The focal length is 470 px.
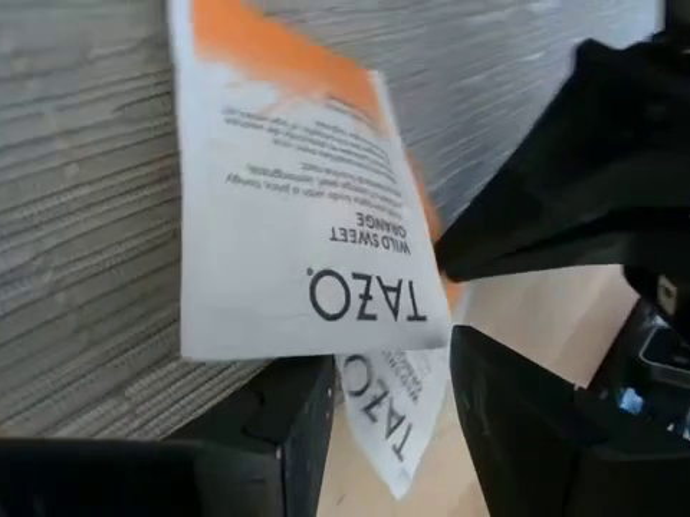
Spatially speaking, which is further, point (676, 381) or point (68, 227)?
point (676, 381)

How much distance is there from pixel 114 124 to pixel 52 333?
0.05 m

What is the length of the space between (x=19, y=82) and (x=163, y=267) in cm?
4.6

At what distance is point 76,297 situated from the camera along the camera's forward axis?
3.75 inches

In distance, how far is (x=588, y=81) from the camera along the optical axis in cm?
15.1

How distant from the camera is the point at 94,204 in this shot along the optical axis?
0.317 ft

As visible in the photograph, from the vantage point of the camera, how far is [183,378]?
112mm

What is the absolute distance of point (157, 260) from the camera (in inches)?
4.20

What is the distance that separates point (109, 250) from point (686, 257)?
17.8 centimetres

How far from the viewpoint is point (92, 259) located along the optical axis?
9.7 cm

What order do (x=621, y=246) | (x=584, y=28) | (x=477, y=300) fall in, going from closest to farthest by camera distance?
(x=621, y=246) → (x=477, y=300) → (x=584, y=28)

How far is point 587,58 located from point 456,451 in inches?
6.27

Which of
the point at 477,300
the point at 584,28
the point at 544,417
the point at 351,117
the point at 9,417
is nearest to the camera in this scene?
the point at 544,417

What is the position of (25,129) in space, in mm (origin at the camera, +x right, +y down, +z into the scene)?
(-62, -25, 88)

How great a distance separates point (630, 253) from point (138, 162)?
164 millimetres

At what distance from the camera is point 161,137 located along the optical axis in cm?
10.6

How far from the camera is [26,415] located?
0.09 metres

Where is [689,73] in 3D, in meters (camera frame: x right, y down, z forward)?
(0.102, -0.055, 0.139)

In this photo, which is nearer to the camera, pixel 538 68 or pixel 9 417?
pixel 9 417

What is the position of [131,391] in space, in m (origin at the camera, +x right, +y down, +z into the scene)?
(-0.048, 0.030, 0.104)

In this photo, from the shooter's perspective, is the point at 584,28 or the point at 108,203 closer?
the point at 108,203

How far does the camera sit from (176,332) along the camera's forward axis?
0.11 m

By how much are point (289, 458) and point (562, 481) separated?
0.116 ft
